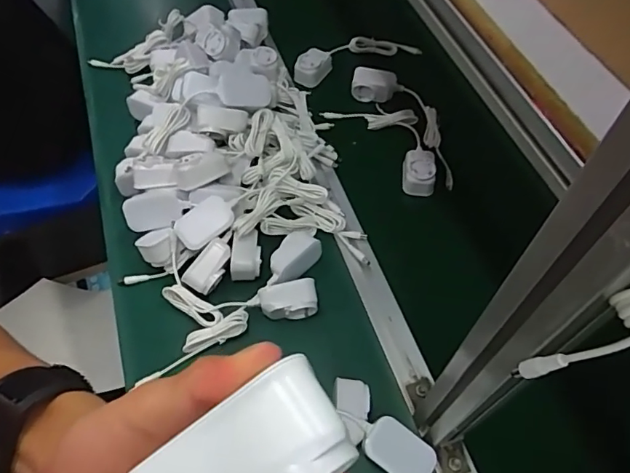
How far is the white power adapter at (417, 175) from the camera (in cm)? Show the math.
Edge pixels: (419, 148), (419, 196)
True size ≈ 7.1 cm
Apparent size = 196 - 148 = 48 px
Focal length ≈ 500 px
Distance from the camera = focal length · true size / apparent size = 500 · 7.1 / 48 = 74.0 cm
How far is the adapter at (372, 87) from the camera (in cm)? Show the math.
Edge pixels: (351, 85), (398, 85)
True size ≈ 7.7 cm
Apparent size = 398 - 351 = 47 px
Distance from the camera = focal length · true size / apparent size = 500 · 7.7 / 47 = 81.9 cm
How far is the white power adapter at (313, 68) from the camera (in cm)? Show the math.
Edge pixels: (313, 47), (313, 88)
True size ≈ 6.8 cm
Apparent size = 88 - 47 = 41 px
Distance from the camera = focal length · true size / apparent size = 500 · 6.8 / 41 = 82.9 cm
